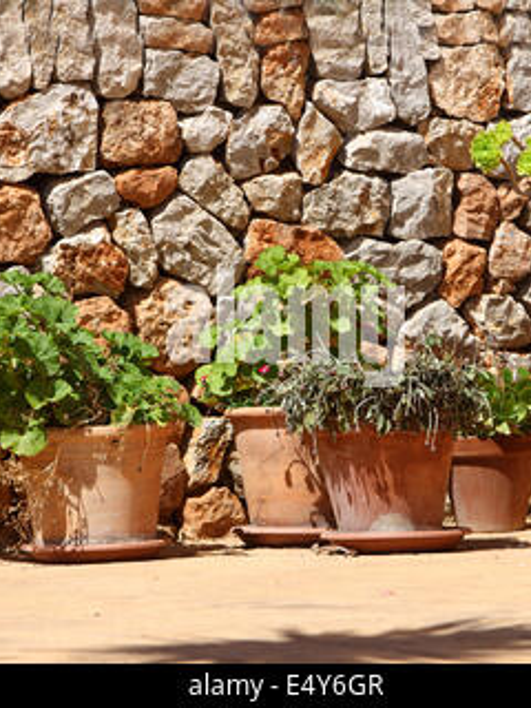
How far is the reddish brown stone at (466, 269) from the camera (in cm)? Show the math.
Opposite edges: (458, 238), (458, 308)
True size ≈ 29.5 cm
Size in the image = 308 − 238 = 70 px
Focal length ≈ 1440 px
Depth = focal length × true size / size in the image = 1440 × 29.5 / 70 = 606.9 cm
